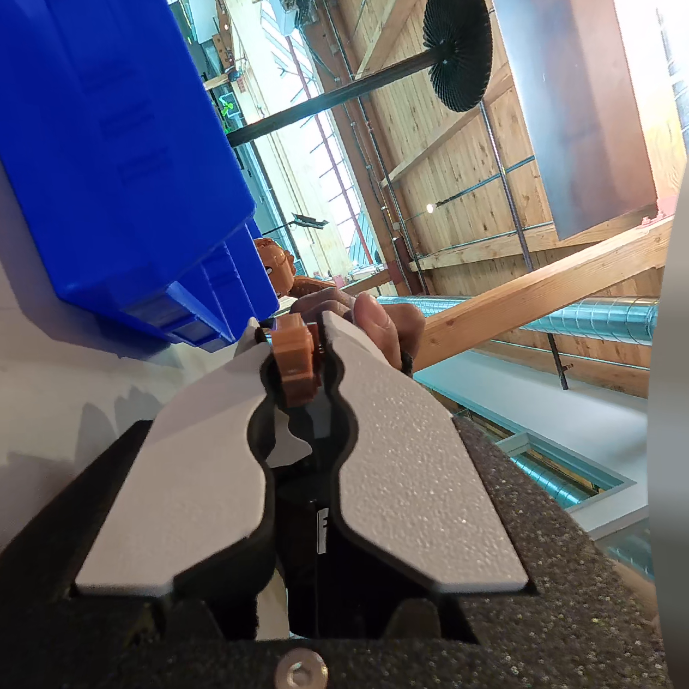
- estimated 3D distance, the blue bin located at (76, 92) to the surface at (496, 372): 496.5 centimeters
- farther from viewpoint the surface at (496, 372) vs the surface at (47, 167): the surface at (496, 372)
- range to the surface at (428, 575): 6.3 centimeters
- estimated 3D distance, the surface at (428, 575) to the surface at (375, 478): 2.0 centimeters
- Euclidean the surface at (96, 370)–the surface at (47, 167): 9.7 centimeters
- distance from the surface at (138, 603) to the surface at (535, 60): 259.6 centimeters
